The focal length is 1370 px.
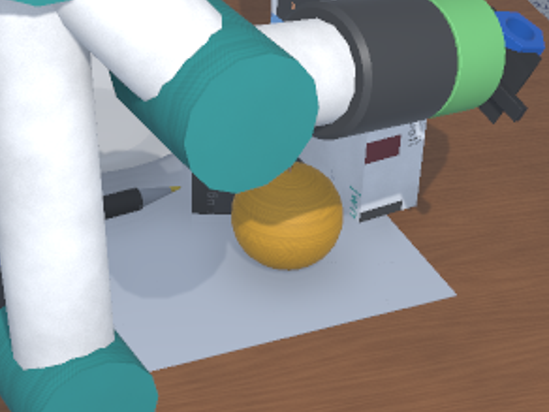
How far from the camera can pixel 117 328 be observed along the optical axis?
0.964 m

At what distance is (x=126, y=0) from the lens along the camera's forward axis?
601 millimetres

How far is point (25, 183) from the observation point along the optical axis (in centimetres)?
65.4

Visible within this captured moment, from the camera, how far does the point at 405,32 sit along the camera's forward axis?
2.286 feet

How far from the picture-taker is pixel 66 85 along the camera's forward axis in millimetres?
632

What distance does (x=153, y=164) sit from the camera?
1147 millimetres

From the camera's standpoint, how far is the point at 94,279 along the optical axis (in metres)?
0.701
